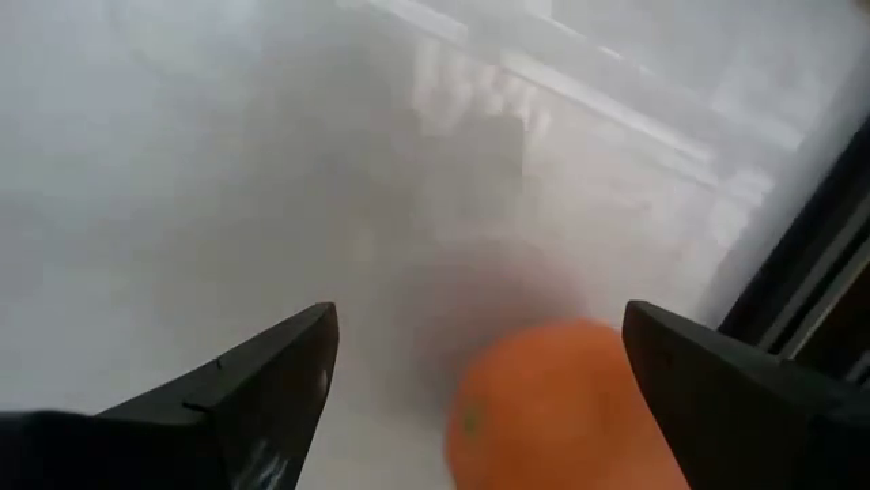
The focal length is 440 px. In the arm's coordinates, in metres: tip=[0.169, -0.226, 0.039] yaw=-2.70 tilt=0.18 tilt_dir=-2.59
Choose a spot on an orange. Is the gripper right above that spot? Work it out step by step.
Orange: pixel (553, 429)
Where the gripper would land: (450, 261)
Gap right in the picture ≈ 0.019 m
Gap up in the picture ≈ -0.032 m
Picture right, in the arm's axes = (cos(yaw), sin(yaw)) = (cos(-2.70), sin(-2.70)) = (-0.904, -0.427)
Picture up, in the arm's axes = (-sin(yaw), cos(yaw)) = (0.427, -0.904)
Move = gap right × picture right + gap up × picture up = 0.019 × (-0.904, -0.427) + (-0.032) × (0.427, -0.904) = (-0.031, 0.021) m
Target = tip + move = (0.169, -0.226) + (-0.031, 0.021) = (0.138, -0.205) m
Distance to move = √((-0.031)² + 0.021²) = 0.037 m
Lined up (within 0.02 m)? 0.037 ≥ 0.02, so no
